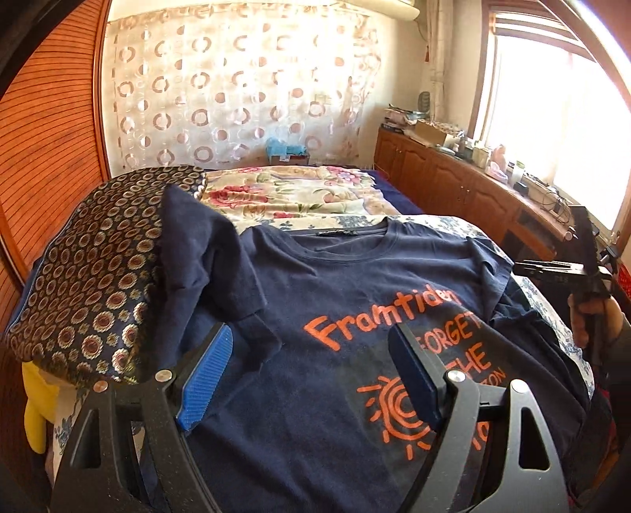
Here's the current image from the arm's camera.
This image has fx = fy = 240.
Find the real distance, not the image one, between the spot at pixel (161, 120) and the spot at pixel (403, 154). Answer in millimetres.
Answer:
1930 millimetres
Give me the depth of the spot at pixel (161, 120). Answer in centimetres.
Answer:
136.5 centimetres
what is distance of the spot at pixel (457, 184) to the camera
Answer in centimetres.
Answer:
129.2 centimetres
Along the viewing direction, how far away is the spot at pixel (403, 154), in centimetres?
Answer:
173.0 centimetres
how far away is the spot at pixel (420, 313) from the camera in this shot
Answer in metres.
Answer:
0.228 metres
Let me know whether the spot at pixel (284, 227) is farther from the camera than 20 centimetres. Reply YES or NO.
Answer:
YES
